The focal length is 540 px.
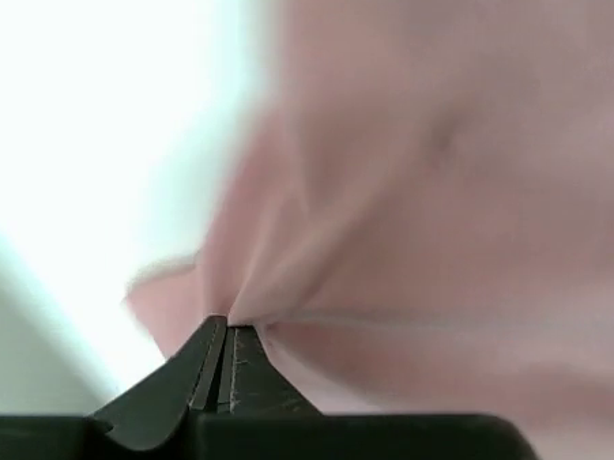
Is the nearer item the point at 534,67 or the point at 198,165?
the point at 534,67

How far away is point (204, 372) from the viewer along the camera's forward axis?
99 mm

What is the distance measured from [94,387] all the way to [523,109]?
33.9 centimetres

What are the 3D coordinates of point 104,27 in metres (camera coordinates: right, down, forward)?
(-0.064, -0.064, 0.167)

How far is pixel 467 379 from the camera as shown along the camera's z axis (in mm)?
217

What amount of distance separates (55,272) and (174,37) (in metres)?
0.15

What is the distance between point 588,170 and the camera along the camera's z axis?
0.16 meters

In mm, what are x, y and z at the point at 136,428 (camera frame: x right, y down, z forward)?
(-24, 28, 70)

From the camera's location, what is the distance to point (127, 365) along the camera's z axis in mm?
295

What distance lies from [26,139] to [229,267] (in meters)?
0.10

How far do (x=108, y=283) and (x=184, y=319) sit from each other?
0.137 feet

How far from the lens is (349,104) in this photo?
0.16 m

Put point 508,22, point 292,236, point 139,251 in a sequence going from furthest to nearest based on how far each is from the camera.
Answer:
point 139,251
point 292,236
point 508,22

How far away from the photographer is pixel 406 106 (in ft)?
0.52

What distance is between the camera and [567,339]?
0.20m

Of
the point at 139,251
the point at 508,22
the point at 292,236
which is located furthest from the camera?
the point at 139,251

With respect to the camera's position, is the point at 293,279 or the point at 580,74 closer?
the point at 580,74

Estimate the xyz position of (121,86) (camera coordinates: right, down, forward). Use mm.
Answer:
(-63, -49, 179)

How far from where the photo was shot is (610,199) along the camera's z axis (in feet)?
0.53

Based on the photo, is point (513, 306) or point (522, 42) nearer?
point (522, 42)

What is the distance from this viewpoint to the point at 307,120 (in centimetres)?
16.9

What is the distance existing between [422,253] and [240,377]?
10.7 centimetres

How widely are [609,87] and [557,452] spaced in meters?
0.17
